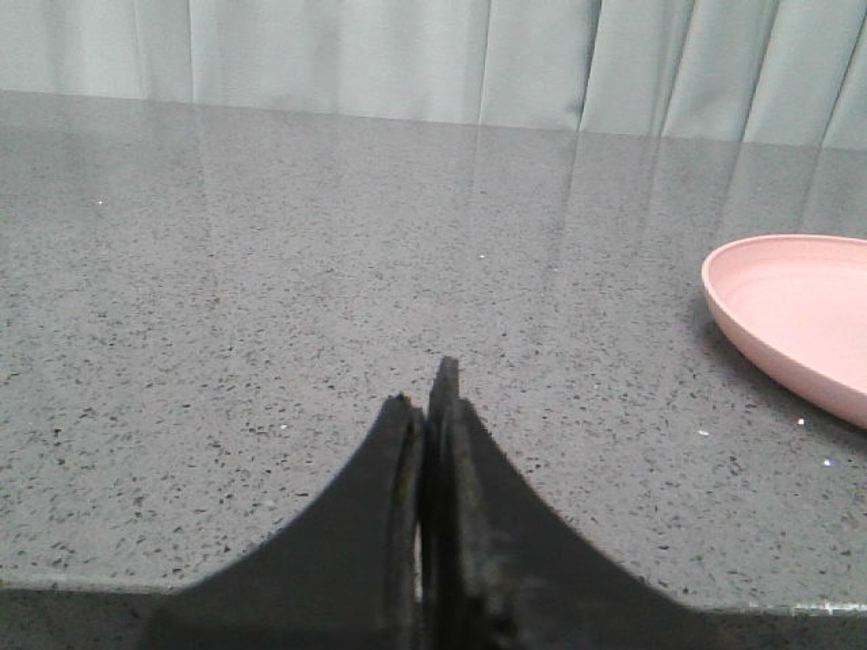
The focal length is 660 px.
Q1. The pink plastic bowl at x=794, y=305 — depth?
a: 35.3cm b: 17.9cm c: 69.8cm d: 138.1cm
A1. a: 35.3cm

